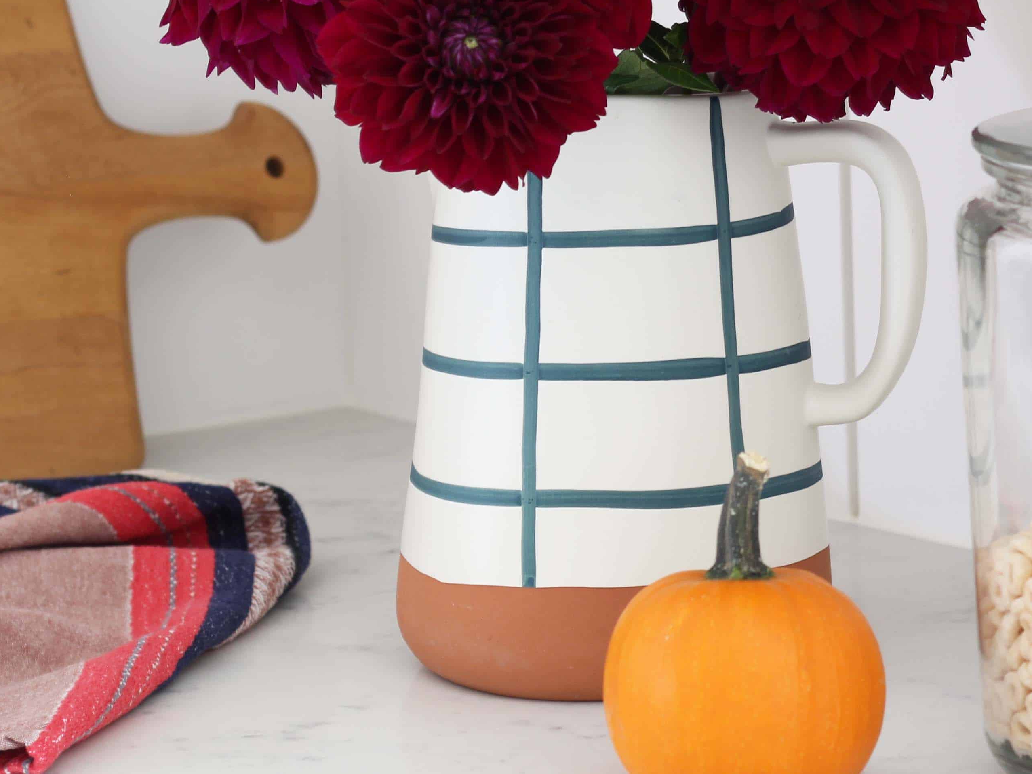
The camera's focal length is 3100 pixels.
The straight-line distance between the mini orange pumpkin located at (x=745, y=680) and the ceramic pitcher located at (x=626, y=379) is 6.2 inches.
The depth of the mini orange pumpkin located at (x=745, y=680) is 36.9 inches.
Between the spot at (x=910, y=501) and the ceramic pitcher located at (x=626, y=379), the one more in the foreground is the ceramic pitcher located at (x=626, y=379).
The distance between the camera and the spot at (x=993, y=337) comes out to 39.4 inches.
